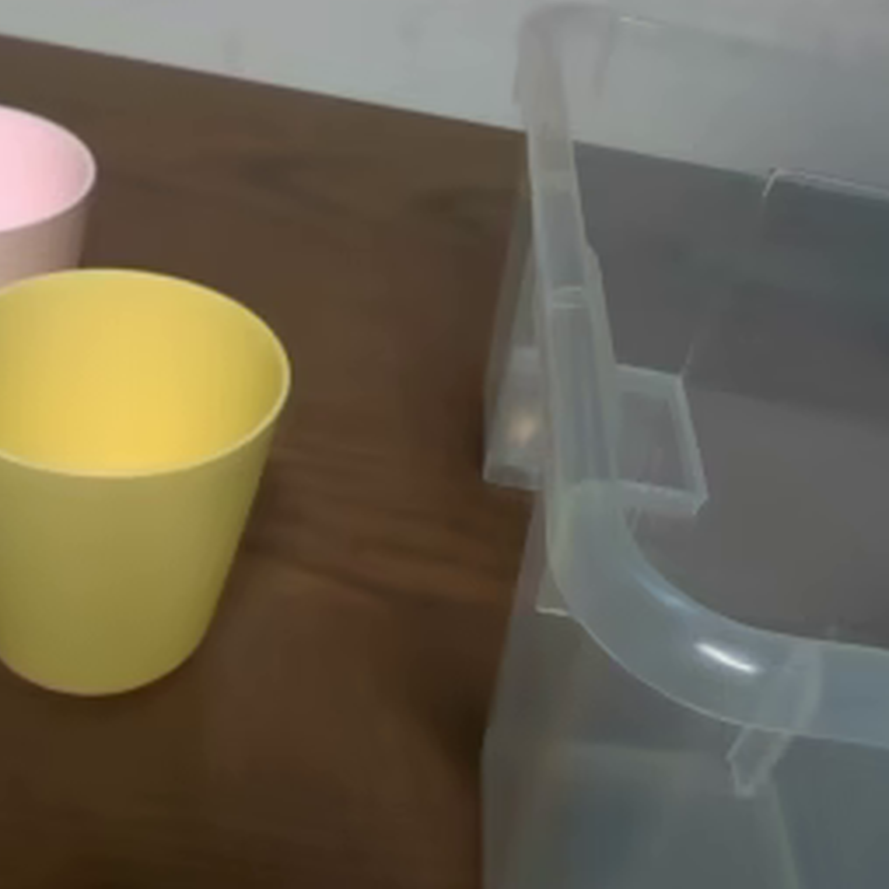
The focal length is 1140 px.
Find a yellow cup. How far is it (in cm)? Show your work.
Position in the image: (110, 379)
Opposite edges: (15, 669), (141, 275)
Size in pixels = sqrt((141 - 15)**2 + (669 - 275)**2) = 414 px
Real size ~ 9.9 cm
Distance from the camera = focal length * real size / size in pixels = 1140 * 9.9 / 414 = 27.3 cm
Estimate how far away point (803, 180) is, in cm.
39.0
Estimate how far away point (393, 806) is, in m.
0.269
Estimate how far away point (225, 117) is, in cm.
56.5
